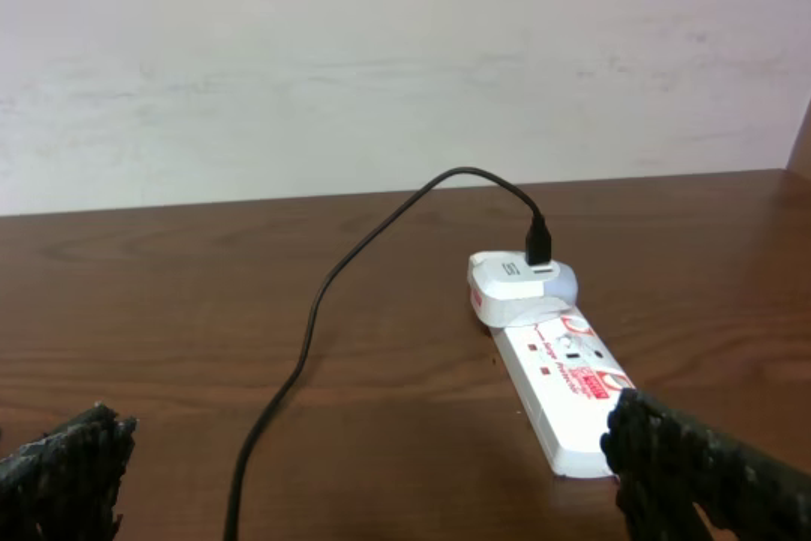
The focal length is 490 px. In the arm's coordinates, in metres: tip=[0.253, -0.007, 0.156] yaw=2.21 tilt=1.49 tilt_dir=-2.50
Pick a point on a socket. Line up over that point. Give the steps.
Socket: pixel (556, 367)
Where the gripper would land: below the image
Error right in the image: about 0.121 m
Error up in the image: about 0.171 m
Image right, in the arm's axes = (cos(yaw), sin(yaw)) = (cos(2.21), sin(2.21)) = (-0.597, 0.803)
Image up, in the arm's axes = (-sin(yaw), cos(yaw)) = (-0.803, -0.597)
Move = error right * image right + error up * image up = 0.121 * (-0.597, 0.803) + 0.171 * (-0.803, -0.597) = (-0.210, -0.005) m
New position = tip + move = (0.253, -0.007) + (-0.210, -0.005) = (0.043, -0.012) m
Length of the move = sqrt((-0.210)^2 + (-0.005)^2) = 0.210 m
Lined up to begin with (within 0.02 m)? 0.210 >= 0.02, so no
